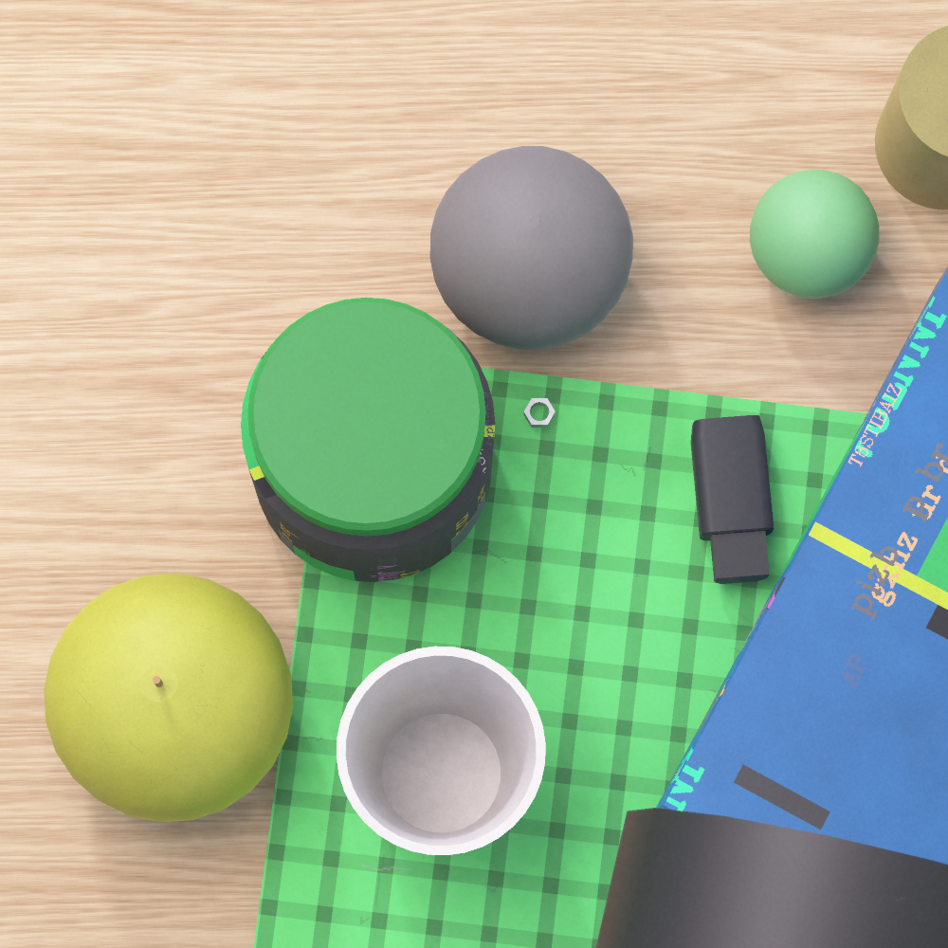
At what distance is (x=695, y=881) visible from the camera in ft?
1.544

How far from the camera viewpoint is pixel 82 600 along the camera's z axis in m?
1.127

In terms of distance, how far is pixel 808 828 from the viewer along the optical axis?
3.455 ft

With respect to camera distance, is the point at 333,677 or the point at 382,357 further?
the point at 333,677

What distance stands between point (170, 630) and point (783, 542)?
22.5 centimetres

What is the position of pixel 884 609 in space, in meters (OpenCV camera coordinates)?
(0.137, 0.045, 1.067)

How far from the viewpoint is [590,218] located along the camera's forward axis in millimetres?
1087

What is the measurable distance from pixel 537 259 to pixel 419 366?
0.066 m

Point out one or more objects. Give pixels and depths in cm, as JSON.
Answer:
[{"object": "plug", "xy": [733, 495], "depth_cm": 111.7}, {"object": "nut", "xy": [535, 403], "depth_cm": 113.4}]

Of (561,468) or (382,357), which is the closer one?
(382,357)

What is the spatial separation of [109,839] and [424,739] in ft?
0.375

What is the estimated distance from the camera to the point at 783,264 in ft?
3.659

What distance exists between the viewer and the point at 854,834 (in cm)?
105.3

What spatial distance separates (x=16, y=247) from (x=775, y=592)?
0.302 m

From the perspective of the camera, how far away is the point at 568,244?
1.082m

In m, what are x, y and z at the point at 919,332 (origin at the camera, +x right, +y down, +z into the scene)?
(0.150, -0.048, 1.084)

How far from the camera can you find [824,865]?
1.514 feet
